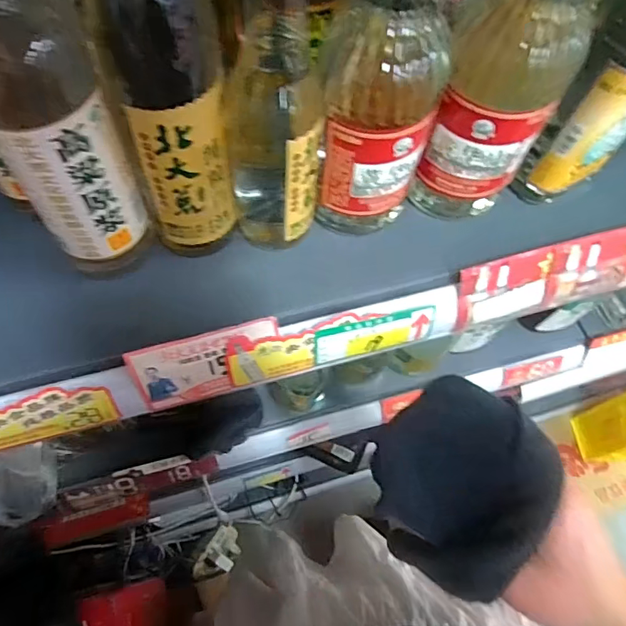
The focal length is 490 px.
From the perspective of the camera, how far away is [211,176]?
28.6cm

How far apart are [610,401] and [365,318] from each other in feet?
3.659

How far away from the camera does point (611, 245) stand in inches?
14.71

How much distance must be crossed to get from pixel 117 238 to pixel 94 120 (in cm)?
8.4

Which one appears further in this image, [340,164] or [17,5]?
[340,164]

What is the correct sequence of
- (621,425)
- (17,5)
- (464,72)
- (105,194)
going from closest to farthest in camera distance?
(17,5) < (105,194) < (464,72) < (621,425)

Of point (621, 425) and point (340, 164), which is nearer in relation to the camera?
point (340, 164)

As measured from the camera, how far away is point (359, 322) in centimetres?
33.8

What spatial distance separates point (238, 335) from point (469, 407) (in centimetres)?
16.0

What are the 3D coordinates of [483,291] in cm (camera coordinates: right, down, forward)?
(11.9, -1.5, 36.1)

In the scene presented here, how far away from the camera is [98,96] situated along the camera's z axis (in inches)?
9.14

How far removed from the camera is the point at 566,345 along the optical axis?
2.391 feet

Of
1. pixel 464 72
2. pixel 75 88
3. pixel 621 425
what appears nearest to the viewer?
pixel 75 88

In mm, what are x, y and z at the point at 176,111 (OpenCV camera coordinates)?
(-69, -102, 239)

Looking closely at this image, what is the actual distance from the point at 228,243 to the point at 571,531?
11.18 inches

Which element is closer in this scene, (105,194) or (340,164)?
(105,194)

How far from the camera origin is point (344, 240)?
371 mm

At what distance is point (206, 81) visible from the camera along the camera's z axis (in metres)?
0.238

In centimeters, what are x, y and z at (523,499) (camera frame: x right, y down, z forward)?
(12.6, 11.3, 31.2)

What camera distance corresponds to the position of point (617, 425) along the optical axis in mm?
1200

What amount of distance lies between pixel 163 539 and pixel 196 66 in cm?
111.7

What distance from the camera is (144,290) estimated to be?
1.112 feet

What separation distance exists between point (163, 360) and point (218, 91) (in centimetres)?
16.5
